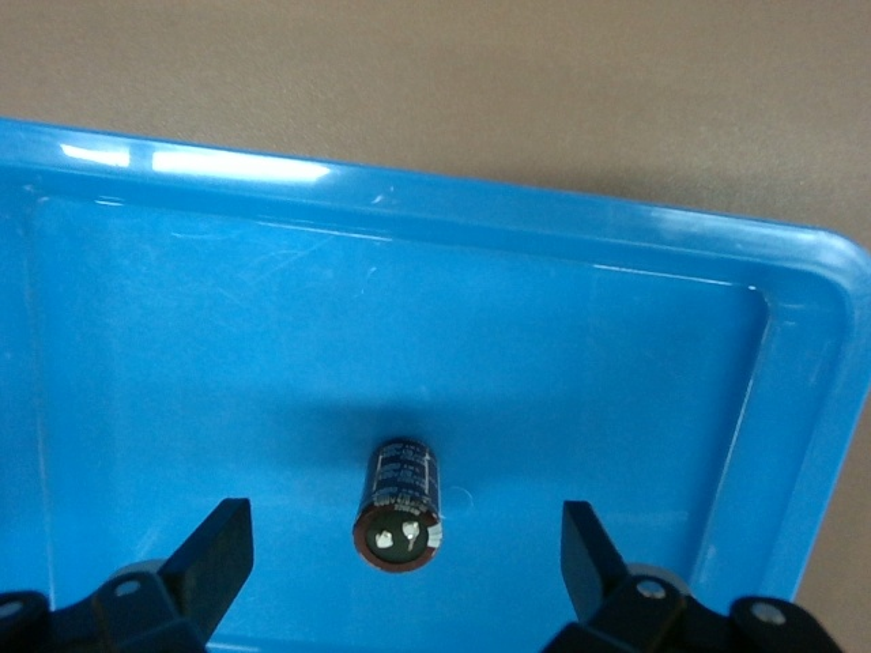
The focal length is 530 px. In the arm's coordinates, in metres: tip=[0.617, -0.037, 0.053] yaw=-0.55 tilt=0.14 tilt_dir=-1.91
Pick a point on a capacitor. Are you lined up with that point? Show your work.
Capacitor: pixel (398, 527)
Where the gripper would land: (407, 510)
Offset right in the picture ≈ -0.004 m
Offset up in the picture ≈ -0.006 m
Picture right, in the arm's axes = (cos(yaw), sin(yaw)) = (cos(-0.55), sin(-0.55)) = (0.853, -0.523)
Picture up, in the arm's axes = (-sin(yaw), cos(yaw)) = (0.523, 0.853)
Move = offset right × picture right + offset up × picture up = -0.004 × (0.853, -0.523) + (-0.006) × (0.523, 0.853) = (-0.007, -0.003) m
Goal = tip + move = (0.617, -0.037) + (-0.007, -0.003) = (0.610, -0.040) m
Length of the move = √((-0.007)² + (-0.003)²) = 0.008 m
Lined up (within 0.02 m)? 0.008 < 0.02, so yes
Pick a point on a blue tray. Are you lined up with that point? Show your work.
Blue tray: pixel (225, 320)
Where the gripper would land: (407, 510)
Offset right in the picture ≈ -0.071 m
Offset up in the picture ≈ 0.058 m
Picture right, in the arm's axes = (cos(yaw), sin(yaw)) = (cos(-0.55), sin(-0.55)) = (0.853, -0.523)
Picture up, in the arm's axes = (-sin(yaw), cos(yaw)) = (0.523, 0.853)
Move = offset right × picture right + offset up × picture up = -0.071 × (0.853, -0.523) + 0.058 × (0.523, 0.853) = (-0.030, 0.087) m
Goal = tip + move = (0.617, -0.037) + (-0.030, 0.087) = (0.587, 0.050) m
Length of the move = √((-0.030)² + 0.087²) = 0.092 m
Lined up (within 0.02 m)? 0.092 ≥ 0.02, so no
